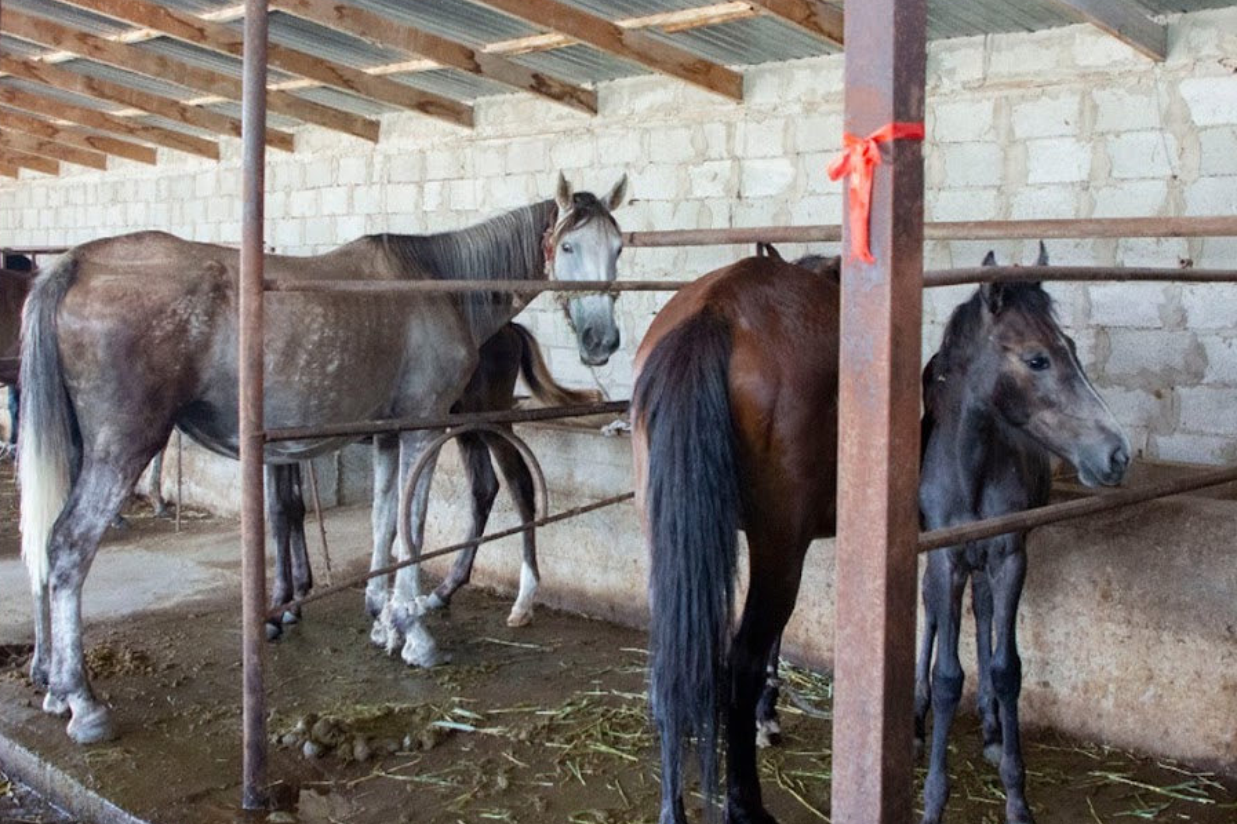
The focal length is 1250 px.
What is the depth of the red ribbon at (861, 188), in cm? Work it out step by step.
Edge pixels: (908, 121), (851, 259)
Actual size ≈ 23.4 cm
Size in pixels = √((908 - 851)² + (259 - 121)²) = 149 px
Distance from the camera = focal length · actual size / size in pixels = 1250 · 23.4 / 149 = 196.3 cm
